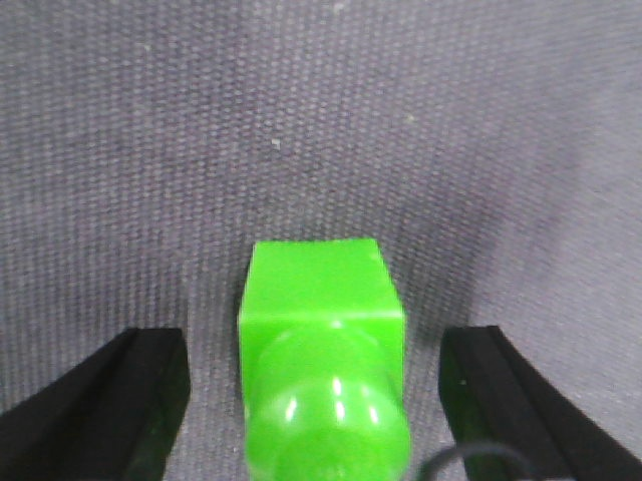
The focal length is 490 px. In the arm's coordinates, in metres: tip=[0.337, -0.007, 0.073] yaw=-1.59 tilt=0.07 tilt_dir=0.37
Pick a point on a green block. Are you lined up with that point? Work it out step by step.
Green block: at (316, 286)
Spot straight below the gripper: (308, 326)
Error right in the picture ≈ 0.002 m
Error up in the picture ≈ 0.022 m
Picture right, in the arm's axes = (cos(yaw), sin(yaw)) = (cos(-1.59), sin(-1.59)) = (-0.019, -1.000)
Picture up, in the arm's axes = (-sin(yaw), cos(yaw)) = (1.000, -0.019)
Move = error right × picture right + error up × picture up = 0.002 × (-0.019, -1.000) + 0.022 × (1.000, -0.019) = (0.022, -0.002) m
Goal = tip + move = (0.337, -0.007) + (0.022, -0.002) = (0.359, -0.009) m
Distance to move = √(0.022² + (-0.002)²) = 0.022 m
Lined up (within 0.02 m)? 0.022 ≥ 0.02, so no
